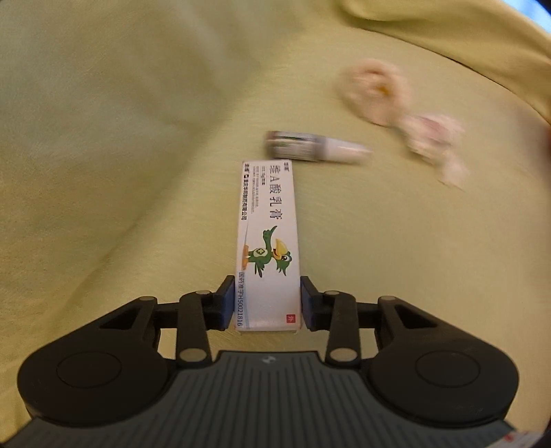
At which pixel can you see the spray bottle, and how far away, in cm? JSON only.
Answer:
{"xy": [315, 148], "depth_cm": 19.9}

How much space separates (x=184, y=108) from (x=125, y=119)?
0.207 ft

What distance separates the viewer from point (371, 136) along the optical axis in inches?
8.95

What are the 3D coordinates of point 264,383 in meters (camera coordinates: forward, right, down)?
(0.055, -0.001, 0.035)

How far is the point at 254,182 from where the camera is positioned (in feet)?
0.58

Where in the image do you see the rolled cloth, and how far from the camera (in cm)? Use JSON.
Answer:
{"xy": [375, 91], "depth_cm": 20.3}

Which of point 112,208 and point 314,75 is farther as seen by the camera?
point 314,75

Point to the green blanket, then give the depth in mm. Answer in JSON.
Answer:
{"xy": [120, 137], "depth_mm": 145}

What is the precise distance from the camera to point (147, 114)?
0.16 m

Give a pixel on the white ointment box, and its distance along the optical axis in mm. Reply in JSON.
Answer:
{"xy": [267, 241], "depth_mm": 157}

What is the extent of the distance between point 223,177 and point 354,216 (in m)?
0.12

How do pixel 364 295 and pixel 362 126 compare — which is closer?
pixel 364 295

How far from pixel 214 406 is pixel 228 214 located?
168 mm

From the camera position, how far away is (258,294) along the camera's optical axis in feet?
0.47

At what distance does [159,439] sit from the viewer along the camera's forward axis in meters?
0.04

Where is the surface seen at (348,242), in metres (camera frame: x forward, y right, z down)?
(0.188, 0.060, 0.005)

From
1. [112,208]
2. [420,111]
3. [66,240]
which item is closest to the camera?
[66,240]

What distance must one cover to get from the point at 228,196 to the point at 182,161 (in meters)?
0.06

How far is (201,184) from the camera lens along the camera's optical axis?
0.719 ft

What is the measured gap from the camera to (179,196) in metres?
0.22

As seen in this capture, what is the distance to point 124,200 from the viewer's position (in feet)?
0.58
